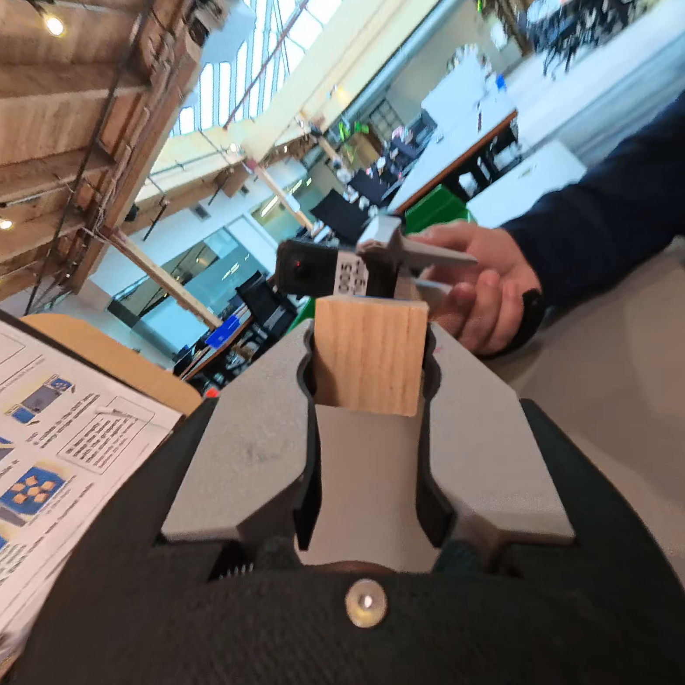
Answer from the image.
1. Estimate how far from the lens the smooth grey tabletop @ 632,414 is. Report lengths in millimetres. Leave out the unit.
183
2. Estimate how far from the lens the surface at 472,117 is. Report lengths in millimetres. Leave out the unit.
2449
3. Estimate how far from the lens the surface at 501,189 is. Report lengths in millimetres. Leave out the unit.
656
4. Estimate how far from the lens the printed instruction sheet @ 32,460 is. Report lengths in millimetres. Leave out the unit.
367
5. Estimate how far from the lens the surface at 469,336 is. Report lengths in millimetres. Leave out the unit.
231
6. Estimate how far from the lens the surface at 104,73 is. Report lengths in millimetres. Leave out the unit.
3968
